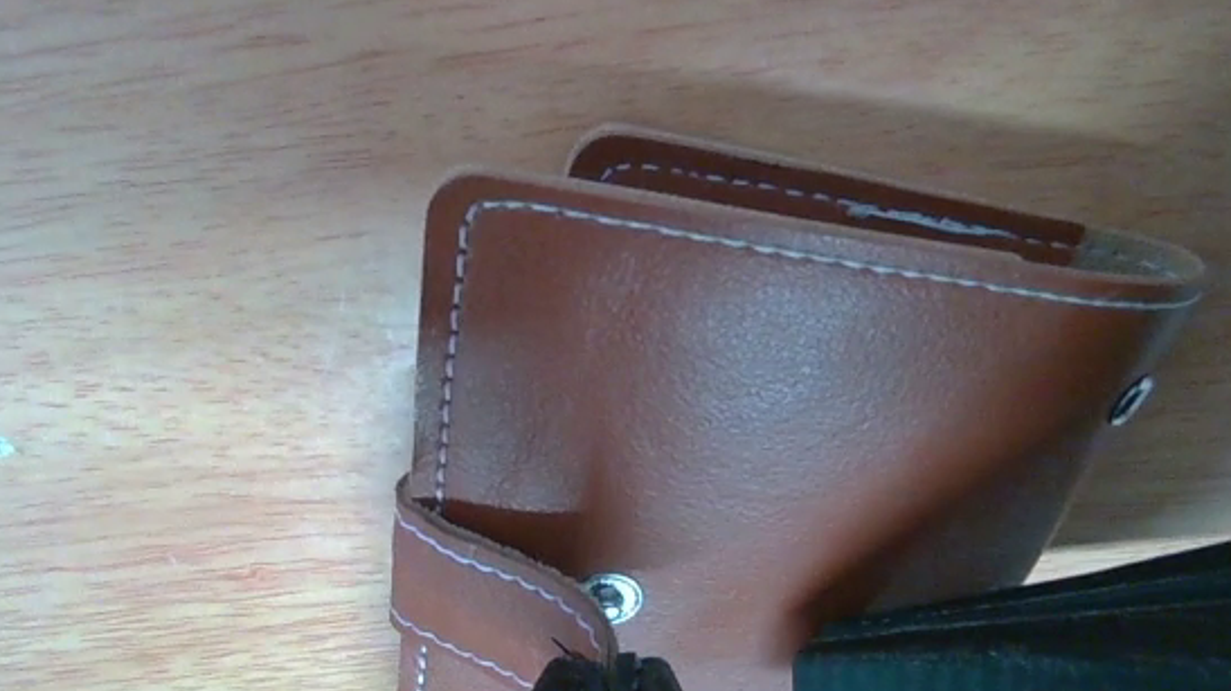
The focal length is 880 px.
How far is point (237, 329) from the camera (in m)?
0.11
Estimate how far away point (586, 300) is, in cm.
9.2
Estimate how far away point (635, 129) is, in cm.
9.1
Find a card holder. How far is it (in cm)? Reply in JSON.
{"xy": [788, 401], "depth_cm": 9.6}
